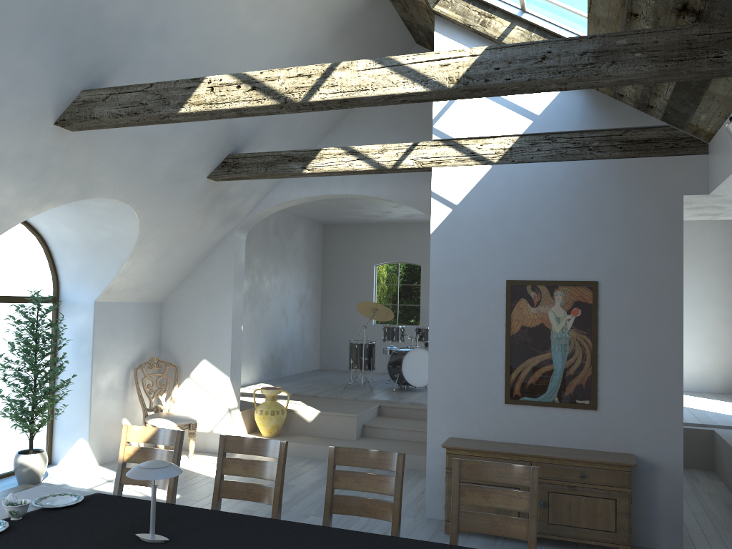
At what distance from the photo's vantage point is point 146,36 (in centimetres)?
452

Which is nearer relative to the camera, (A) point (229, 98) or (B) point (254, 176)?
(A) point (229, 98)

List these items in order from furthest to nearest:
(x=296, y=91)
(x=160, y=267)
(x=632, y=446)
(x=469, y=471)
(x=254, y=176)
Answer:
(x=160, y=267), (x=254, y=176), (x=632, y=446), (x=296, y=91), (x=469, y=471)

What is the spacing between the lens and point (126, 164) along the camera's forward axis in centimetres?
548

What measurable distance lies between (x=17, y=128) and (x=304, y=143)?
3332 millimetres

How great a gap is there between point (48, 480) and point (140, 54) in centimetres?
438

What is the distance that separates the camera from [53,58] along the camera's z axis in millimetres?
4160

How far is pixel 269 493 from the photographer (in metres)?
3.84

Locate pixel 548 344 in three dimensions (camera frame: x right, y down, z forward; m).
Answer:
(1.52, 0.58, 5.28)

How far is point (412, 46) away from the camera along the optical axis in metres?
7.12

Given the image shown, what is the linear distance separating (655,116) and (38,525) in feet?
16.6

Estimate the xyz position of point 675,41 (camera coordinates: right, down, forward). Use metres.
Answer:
(1.60, -1.21, 3.27)

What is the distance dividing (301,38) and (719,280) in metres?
8.44

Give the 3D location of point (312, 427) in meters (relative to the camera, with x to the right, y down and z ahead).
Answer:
(-0.69, 1.95, 8.07)

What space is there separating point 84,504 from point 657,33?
3.92 m

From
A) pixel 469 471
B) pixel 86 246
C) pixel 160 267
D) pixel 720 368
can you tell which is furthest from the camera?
pixel 720 368

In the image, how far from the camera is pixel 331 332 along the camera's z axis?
42.1 ft

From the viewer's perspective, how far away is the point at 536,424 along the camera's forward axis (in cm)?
528

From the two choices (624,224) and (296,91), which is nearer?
(296,91)

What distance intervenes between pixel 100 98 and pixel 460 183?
2964 millimetres

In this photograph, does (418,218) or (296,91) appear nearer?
(296,91)

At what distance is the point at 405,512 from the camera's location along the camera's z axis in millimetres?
5674

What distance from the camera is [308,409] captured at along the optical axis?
26.9ft
